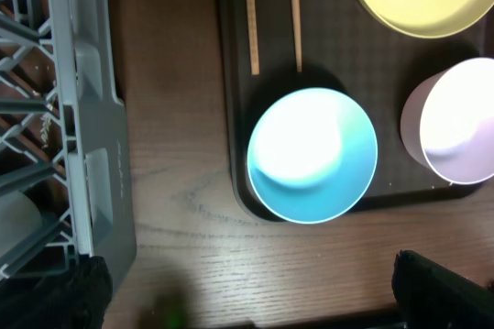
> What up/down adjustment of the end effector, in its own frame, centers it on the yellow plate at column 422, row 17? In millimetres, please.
Up 75mm
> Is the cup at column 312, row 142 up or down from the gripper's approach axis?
Down
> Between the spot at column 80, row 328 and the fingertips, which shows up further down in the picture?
The spot at column 80, row 328
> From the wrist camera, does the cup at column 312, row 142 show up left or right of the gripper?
Right
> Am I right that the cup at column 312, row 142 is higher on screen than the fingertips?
Yes
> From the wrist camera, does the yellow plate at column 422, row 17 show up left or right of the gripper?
Right
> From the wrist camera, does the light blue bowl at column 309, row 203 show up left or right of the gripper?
Right
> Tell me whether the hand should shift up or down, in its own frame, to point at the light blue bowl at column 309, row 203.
Down
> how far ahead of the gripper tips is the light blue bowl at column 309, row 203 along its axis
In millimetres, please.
173mm
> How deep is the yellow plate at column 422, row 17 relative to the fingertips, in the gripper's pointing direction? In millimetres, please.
266mm
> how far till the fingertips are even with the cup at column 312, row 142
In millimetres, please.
209mm
